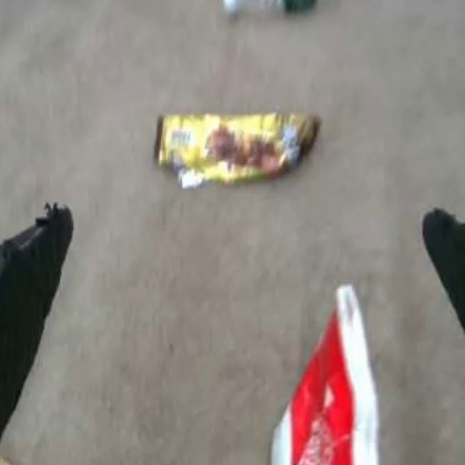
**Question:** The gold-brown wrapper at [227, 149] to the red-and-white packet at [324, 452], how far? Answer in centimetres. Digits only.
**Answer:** 30.1

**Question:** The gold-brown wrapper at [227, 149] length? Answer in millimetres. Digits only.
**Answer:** 189

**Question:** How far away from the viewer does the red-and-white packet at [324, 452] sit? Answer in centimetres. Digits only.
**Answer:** 30.3

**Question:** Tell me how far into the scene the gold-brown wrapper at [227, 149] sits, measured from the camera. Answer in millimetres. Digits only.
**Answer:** 528

